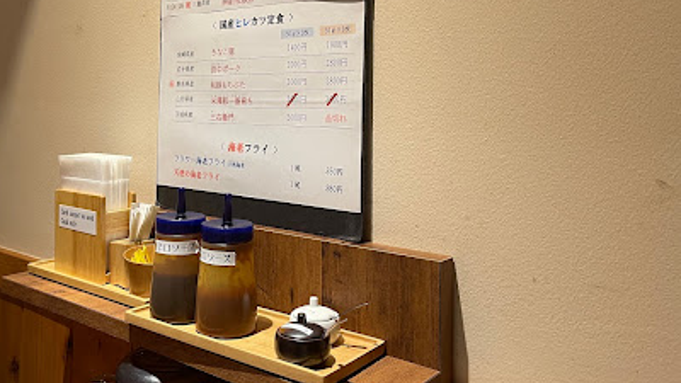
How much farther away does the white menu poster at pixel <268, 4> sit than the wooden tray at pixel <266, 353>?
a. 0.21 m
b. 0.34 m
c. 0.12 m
a. 0.21 m
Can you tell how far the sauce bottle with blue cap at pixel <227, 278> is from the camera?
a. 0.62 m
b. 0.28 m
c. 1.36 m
c. 1.36 m
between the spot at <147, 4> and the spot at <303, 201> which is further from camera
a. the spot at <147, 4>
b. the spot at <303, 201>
a. the spot at <147, 4>
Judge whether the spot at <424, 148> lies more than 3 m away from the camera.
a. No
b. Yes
a. No
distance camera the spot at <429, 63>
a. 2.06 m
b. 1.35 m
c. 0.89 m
b. 1.35 m
